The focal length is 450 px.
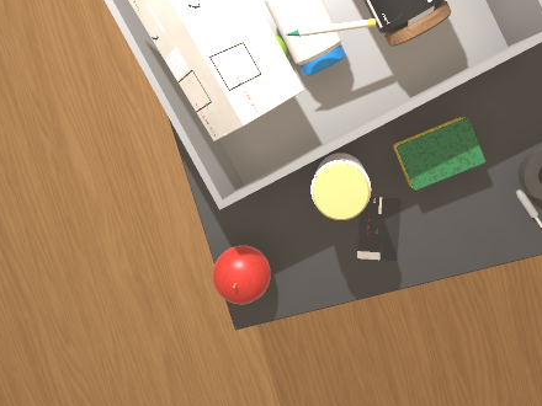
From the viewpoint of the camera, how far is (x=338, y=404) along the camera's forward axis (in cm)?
145.8

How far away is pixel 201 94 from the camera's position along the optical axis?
0.458m

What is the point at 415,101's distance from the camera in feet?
1.485

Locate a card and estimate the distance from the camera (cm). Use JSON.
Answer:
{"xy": [380, 229], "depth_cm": 60.2}

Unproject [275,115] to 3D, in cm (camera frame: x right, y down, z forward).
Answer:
(0.6, -11.7, 59.3)

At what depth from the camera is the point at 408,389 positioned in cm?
141.5

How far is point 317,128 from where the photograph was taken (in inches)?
23.15

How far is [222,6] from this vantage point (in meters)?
0.440

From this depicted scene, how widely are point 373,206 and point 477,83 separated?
20.7cm

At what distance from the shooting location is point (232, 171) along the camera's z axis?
592 mm

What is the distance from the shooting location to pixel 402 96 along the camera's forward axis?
564 mm

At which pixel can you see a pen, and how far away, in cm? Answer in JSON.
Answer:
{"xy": [333, 27], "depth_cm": 46.9}

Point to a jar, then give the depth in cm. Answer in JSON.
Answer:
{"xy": [304, 12], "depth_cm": 49.5}

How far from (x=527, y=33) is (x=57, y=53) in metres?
1.329

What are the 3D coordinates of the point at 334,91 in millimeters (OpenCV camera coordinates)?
(83, -146, 576)
